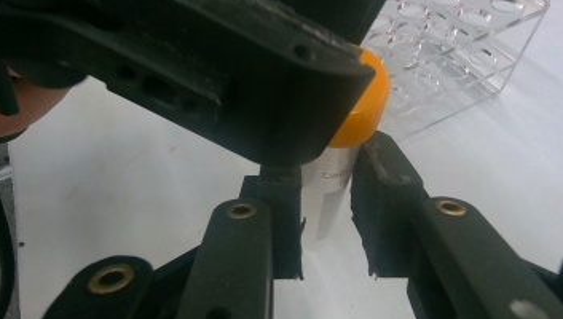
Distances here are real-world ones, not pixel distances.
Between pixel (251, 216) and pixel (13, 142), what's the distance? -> 0.274 meters
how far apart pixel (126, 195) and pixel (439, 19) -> 0.217 meters
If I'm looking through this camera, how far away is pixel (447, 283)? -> 0.058 meters
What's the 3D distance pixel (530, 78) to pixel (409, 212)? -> 0.246 meters
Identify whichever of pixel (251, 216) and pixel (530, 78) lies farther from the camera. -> pixel (530, 78)
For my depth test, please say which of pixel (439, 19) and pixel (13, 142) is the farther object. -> pixel (13, 142)
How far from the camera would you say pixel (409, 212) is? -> 0.077 meters
